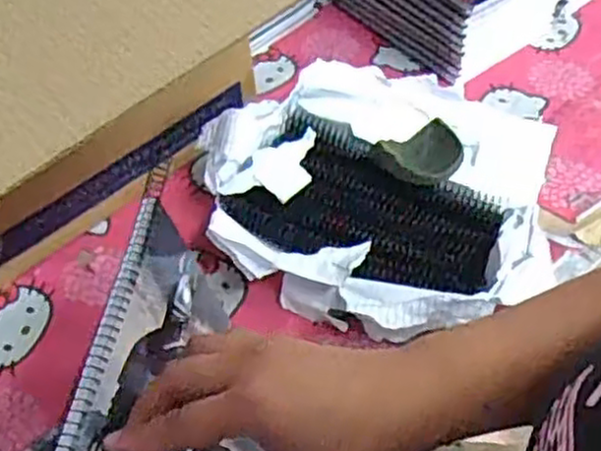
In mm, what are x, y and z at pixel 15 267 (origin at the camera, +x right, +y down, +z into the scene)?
(-258, 38, 672)

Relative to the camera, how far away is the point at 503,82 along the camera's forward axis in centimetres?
78.8

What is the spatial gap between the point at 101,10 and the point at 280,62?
38.2 cm

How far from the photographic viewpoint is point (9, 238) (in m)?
0.630

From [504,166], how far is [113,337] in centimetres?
40.9

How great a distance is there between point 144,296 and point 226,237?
17.5 cm

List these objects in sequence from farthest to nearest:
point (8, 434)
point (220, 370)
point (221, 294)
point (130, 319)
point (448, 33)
point (448, 33)
point (221, 294)
point (8, 434)
point (130, 319)
point (220, 370)

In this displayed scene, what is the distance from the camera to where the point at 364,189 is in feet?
2.182

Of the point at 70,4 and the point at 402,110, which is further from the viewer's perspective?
the point at 402,110

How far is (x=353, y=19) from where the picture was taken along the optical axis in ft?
2.855

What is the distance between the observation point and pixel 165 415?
356 mm

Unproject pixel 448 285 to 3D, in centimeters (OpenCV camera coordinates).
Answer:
(12.1, 4.9, 60.4)

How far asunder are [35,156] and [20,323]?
27.7cm

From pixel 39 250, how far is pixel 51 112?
29.0 cm

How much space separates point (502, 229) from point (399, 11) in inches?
11.98

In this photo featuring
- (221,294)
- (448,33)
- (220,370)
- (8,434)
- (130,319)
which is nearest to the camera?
(220,370)

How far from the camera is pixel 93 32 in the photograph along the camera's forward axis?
17.75 inches

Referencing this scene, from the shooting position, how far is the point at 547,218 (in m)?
0.670

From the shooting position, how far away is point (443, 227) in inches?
24.97

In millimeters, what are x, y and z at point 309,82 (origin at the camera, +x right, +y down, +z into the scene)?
(8, -135, 696)

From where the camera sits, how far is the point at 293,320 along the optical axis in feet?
2.062

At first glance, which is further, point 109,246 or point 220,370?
point 109,246
